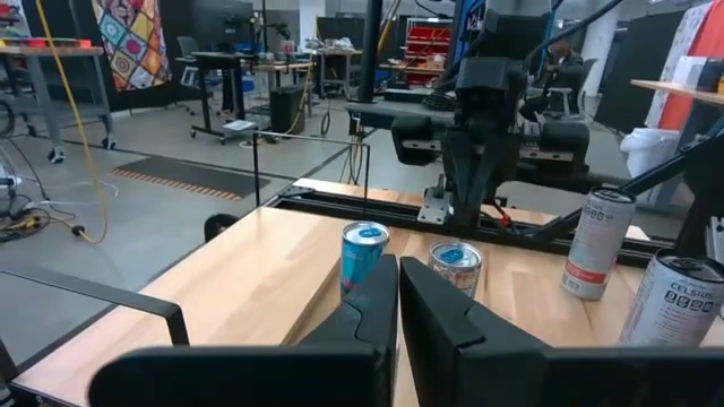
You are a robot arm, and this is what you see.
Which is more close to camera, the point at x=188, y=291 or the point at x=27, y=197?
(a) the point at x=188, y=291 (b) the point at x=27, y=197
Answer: (a)
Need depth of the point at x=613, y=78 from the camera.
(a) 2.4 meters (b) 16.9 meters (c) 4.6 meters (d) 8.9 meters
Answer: (c)
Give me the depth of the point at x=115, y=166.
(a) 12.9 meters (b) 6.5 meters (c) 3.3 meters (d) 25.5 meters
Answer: (c)
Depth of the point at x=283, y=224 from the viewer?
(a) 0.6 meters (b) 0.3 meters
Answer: (a)
